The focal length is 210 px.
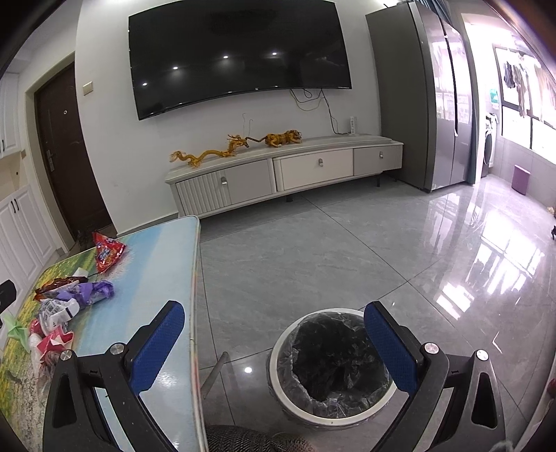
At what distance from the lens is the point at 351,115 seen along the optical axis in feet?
4.946

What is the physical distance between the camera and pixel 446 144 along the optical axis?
3.967ft

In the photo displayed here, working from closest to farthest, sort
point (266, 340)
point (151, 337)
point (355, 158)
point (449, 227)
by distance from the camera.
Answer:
point (151, 337) < point (266, 340) < point (449, 227) < point (355, 158)

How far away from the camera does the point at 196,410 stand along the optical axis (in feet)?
0.424

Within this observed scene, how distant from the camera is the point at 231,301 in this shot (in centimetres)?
83.3

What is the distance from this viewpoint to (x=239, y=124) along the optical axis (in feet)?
4.247

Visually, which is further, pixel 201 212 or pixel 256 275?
pixel 201 212

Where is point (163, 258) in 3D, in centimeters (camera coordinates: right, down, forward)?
(-18.5, 2.7, 32.1)

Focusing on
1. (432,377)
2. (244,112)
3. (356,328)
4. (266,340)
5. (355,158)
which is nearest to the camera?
(432,377)

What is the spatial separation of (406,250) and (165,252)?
1.053 metres

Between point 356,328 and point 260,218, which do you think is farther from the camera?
point 260,218

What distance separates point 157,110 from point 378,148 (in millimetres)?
1591

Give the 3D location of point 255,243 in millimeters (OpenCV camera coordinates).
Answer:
(-100, 5, 1157)

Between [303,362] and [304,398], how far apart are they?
14.0cm

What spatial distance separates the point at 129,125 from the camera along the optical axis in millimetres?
1024

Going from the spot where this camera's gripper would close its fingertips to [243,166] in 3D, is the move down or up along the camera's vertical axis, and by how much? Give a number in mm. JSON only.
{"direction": "up", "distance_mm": 477}

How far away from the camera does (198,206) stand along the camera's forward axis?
47.30 inches

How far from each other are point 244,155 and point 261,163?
0.117 meters

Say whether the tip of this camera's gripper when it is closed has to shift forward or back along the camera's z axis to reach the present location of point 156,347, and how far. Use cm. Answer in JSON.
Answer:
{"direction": "back", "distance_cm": 5.7}

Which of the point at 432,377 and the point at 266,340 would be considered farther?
the point at 266,340

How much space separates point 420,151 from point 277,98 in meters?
1.215

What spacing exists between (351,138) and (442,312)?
1.382 metres

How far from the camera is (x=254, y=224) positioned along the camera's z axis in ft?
4.357

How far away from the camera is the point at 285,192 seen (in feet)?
4.461

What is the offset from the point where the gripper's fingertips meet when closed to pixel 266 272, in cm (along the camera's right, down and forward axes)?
(-3.6, 9.7, 82.8)

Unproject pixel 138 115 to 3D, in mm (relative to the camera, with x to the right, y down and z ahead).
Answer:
(-856, -798, 962)

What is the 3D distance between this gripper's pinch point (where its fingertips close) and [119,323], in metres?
0.233
